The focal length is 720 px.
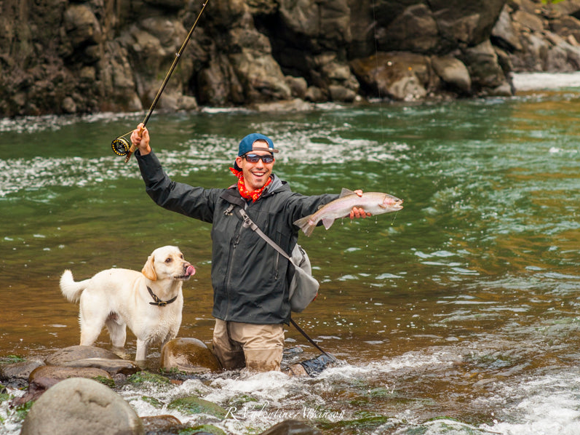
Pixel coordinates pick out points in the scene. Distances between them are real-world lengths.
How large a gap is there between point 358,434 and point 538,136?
20570mm

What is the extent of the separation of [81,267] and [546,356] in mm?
6707

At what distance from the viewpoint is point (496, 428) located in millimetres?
5843

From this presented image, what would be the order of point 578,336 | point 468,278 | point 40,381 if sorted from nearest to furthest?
point 40,381, point 578,336, point 468,278

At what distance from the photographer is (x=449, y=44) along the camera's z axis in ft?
124

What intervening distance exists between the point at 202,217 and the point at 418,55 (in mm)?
32896

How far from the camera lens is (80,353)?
6.77 metres

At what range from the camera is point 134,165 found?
66.1 ft

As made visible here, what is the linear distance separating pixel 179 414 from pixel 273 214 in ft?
6.18

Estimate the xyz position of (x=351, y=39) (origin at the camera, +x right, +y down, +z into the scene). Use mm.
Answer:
(3066, -8932, 36185)

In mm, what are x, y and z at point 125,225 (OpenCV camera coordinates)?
(-3116, 159, 13580)

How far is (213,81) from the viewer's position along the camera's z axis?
32413 millimetres

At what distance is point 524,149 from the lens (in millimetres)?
21895

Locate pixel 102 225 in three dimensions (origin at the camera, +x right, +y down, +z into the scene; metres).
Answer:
(-3.55, 0.14, 13.58)

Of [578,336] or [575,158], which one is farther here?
[575,158]

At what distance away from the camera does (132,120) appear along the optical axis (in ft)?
90.1

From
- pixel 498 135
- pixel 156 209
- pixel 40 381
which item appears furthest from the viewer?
pixel 498 135

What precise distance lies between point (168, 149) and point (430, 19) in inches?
809

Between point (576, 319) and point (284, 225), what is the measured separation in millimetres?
4538

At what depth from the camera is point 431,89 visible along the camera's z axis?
36.8 metres

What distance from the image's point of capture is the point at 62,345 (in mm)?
7948

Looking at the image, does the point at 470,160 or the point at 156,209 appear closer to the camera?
the point at 156,209

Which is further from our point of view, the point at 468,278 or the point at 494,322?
the point at 468,278
